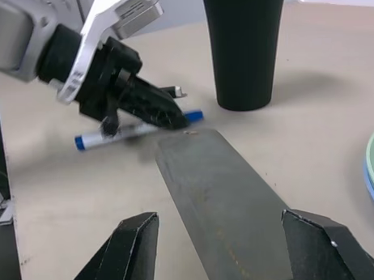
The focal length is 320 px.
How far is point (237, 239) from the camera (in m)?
0.159
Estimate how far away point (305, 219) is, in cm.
8.7
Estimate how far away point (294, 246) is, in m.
0.097
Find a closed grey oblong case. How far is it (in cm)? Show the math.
Position in the image: (222, 219)
Edges: (192, 242), (283, 202)
Size in pixels = sqrt((283 - 192)^2 + (242 - 202)^2) = 99 px
True size ≈ 5.6 cm
Distance from the camera = focal length * true size / size in pixels = 320 * 5.6 / 99 = 18.1 cm
